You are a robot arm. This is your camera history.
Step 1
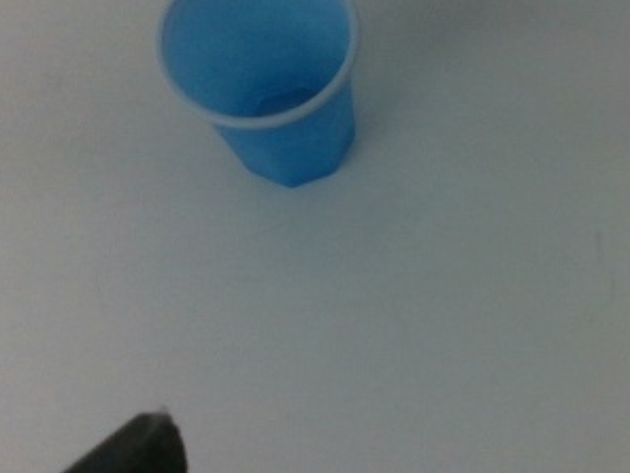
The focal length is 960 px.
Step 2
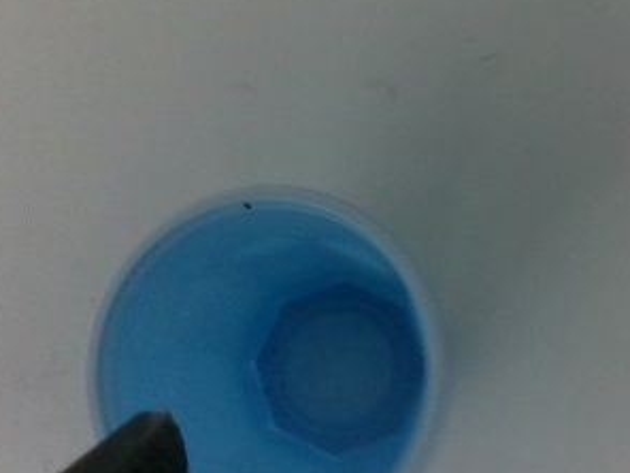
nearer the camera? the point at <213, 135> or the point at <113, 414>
the point at <113, 414>
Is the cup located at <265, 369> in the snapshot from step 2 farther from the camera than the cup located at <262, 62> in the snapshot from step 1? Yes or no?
no
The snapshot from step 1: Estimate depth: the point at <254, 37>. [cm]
39.2 centimetres
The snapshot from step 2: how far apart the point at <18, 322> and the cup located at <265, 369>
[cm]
7.4 centimetres
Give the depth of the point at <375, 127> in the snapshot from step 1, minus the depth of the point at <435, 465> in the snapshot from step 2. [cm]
15.9 centimetres
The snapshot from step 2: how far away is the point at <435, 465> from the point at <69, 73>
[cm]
15.7 centimetres
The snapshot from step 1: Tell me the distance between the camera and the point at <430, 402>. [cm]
36.4 centimetres
